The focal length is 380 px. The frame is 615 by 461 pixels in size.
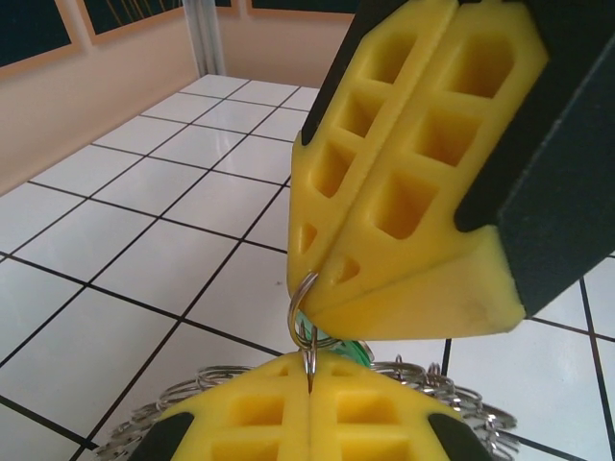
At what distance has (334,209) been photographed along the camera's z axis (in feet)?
0.239

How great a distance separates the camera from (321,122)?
8.2cm

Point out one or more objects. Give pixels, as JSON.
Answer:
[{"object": "small ring", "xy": [299, 313]}]

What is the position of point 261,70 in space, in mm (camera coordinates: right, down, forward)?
(-86, -318, 742)

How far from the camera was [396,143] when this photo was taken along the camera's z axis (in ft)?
0.218

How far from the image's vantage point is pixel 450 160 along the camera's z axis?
0.215 feet

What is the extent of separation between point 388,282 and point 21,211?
479mm

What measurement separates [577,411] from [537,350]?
44 mm

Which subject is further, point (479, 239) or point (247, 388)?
point (247, 388)

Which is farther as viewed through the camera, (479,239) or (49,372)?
(49,372)

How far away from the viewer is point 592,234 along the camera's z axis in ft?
0.222

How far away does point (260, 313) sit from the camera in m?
0.305

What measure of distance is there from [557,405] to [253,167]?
37.6 centimetres

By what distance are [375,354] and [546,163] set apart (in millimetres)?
247

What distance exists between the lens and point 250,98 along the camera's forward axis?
636 mm

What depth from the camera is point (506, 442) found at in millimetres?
227

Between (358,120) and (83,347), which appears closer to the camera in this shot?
(358,120)

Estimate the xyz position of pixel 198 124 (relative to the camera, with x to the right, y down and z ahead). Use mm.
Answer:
(-160, -162, 567)
